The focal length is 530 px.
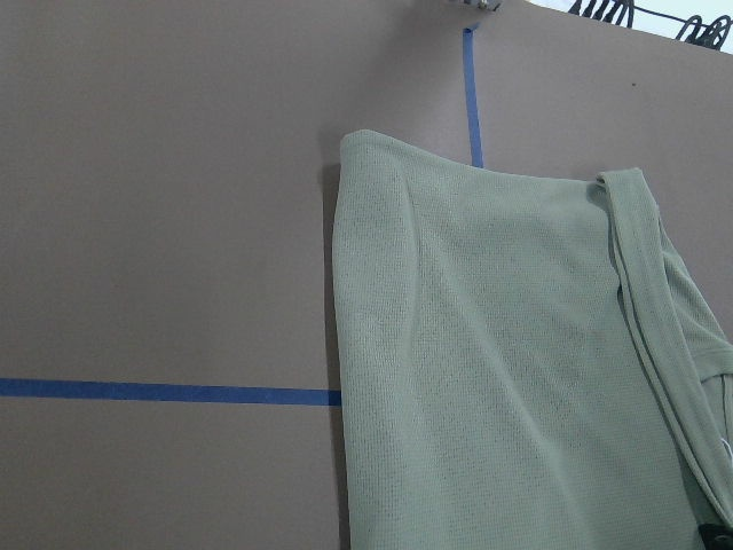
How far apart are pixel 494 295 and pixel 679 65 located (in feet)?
1.251

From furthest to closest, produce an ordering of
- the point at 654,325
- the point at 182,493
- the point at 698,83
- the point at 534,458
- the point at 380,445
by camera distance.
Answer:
the point at 698,83, the point at 654,325, the point at 534,458, the point at 380,445, the point at 182,493

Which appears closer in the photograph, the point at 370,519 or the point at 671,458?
the point at 370,519

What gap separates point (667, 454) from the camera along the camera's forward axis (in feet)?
1.297

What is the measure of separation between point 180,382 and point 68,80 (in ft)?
0.760

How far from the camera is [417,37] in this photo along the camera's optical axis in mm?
484

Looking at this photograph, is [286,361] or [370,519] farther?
[286,361]

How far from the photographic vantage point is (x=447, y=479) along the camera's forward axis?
1.127ft

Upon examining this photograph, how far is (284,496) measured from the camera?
1.043 feet

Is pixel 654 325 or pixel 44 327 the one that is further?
pixel 654 325

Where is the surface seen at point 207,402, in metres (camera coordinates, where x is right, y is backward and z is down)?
(-0.097, -0.324, 0.076)

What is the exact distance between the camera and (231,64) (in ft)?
1.374

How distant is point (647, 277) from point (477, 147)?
0.182 meters

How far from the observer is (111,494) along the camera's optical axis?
29.4 cm

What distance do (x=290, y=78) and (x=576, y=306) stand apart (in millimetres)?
293

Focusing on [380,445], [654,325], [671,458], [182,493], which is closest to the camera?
[182,493]

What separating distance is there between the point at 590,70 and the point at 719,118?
0.158 meters

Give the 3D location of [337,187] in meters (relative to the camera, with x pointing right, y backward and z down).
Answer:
(-0.023, -0.407, -0.069)

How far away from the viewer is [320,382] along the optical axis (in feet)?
1.143

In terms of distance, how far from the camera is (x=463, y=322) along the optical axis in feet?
1.280

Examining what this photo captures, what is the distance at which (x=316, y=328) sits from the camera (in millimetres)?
361

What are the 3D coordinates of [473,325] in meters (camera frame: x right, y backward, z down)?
(0.078, -0.391, 0.035)

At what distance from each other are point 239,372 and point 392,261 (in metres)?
0.135
